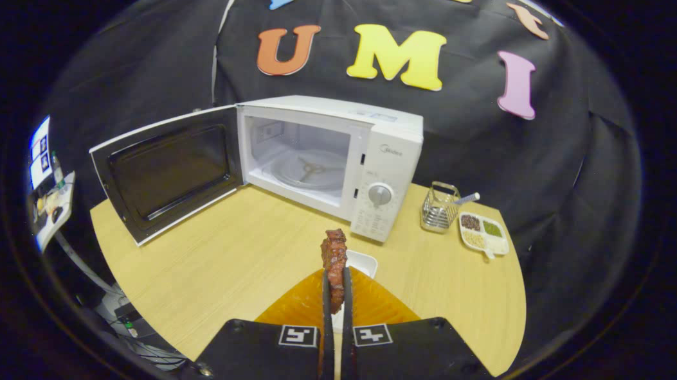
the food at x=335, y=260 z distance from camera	143 mm
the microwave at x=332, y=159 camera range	669 mm
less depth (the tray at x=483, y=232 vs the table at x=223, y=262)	The table
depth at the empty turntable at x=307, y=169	601 mm
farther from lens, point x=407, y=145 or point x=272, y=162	Point x=272, y=162
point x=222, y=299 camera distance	257 mm
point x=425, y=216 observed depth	493 mm
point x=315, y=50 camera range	627 mm
